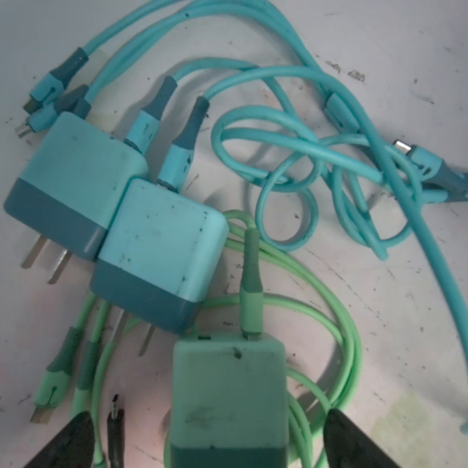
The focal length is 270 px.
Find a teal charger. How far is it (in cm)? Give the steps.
Pixel: (161, 250)
Edges: (107, 234), (211, 279)
Size in the image = √((211 − 107)² + (279 − 234)²) = 113 px
Real size ≈ 4.2 cm
Distance from the camera = focal length × real size / size in the image = 270 × 4.2 / 113 = 10.0 cm
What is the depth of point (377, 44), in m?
0.139
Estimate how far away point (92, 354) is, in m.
0.123
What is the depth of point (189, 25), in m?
0.140
